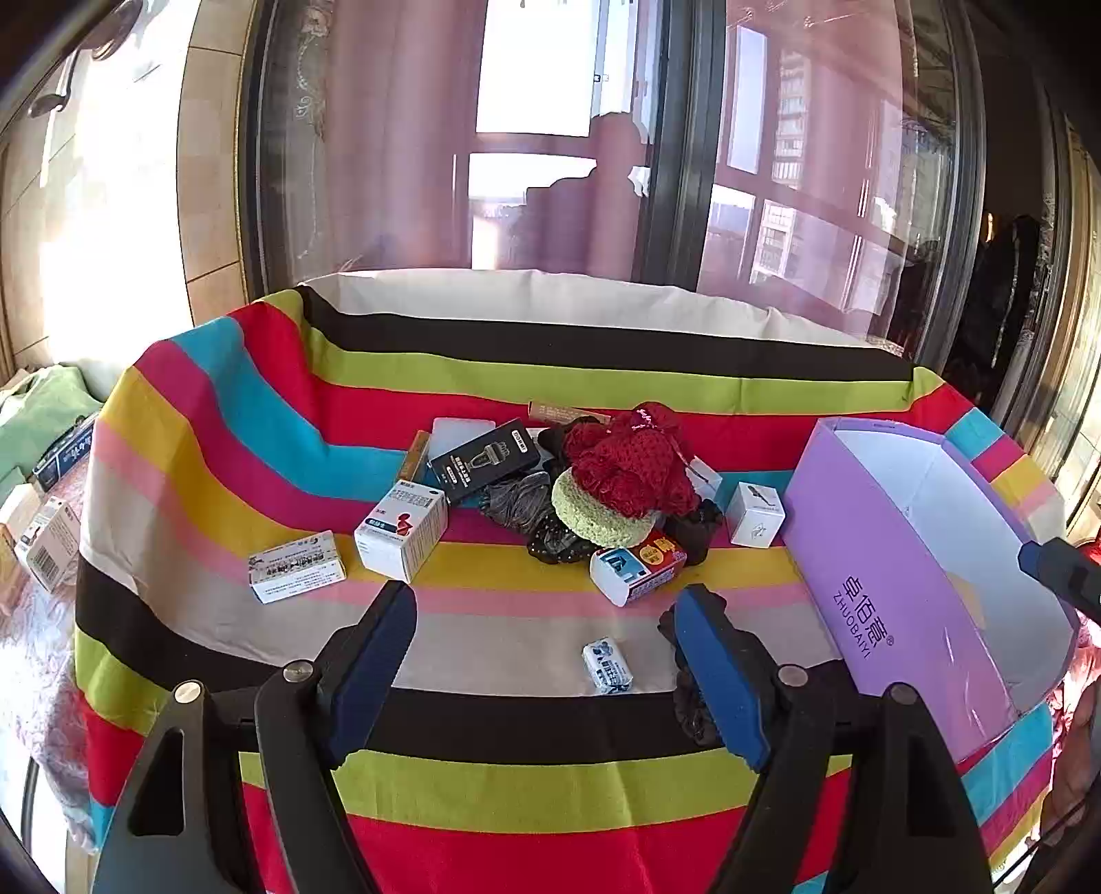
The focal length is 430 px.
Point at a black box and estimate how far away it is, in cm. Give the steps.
Pixel: (502, 451)
Edge pixels: (440, 483), (531, 438)
Span in pixels = √((531 - 440)² + (483 - 438)²) = 102 px
Actual span ≈ 8.0 cm
Distance from the camera = focal length × actual span / span in pixels = 430 × 8.0 / 102 = 33.7 cm
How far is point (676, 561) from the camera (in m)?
0.289
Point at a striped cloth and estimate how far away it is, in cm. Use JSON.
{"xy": [261, 426], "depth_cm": 31.8}
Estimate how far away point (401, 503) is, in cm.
29.9
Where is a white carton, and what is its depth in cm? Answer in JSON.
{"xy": [403, 529], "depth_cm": 28.0}
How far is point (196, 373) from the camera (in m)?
0.232
